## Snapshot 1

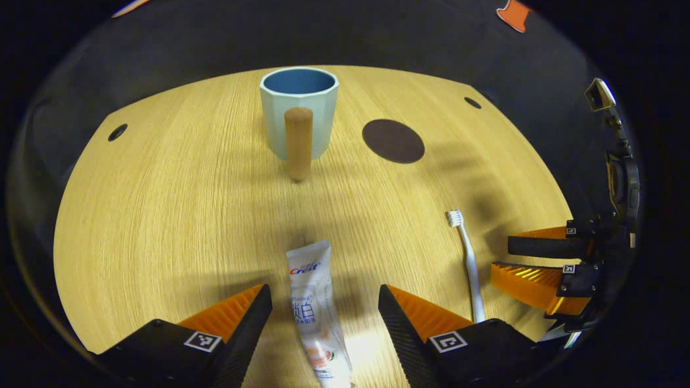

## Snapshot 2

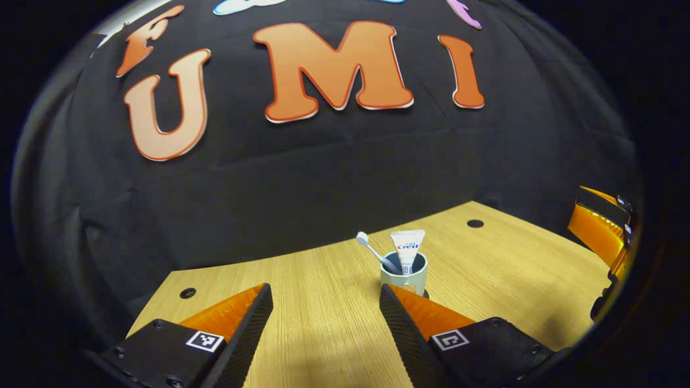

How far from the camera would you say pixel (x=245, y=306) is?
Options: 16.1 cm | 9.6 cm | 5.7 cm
9.6 cm

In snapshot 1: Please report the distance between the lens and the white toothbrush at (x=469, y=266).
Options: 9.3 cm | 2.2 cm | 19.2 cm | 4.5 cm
19.2 cm

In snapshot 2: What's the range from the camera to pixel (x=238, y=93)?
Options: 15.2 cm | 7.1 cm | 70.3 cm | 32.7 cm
32.7 cm

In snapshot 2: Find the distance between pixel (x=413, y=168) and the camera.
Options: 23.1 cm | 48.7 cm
48.7 cm

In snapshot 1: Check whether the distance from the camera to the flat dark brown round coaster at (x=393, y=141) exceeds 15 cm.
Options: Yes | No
Yes

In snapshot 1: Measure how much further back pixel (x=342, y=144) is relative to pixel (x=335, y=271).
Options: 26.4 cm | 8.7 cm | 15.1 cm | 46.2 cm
8.7 cm

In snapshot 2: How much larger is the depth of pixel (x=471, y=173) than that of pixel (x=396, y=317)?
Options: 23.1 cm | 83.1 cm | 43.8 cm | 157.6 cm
43.8 cm

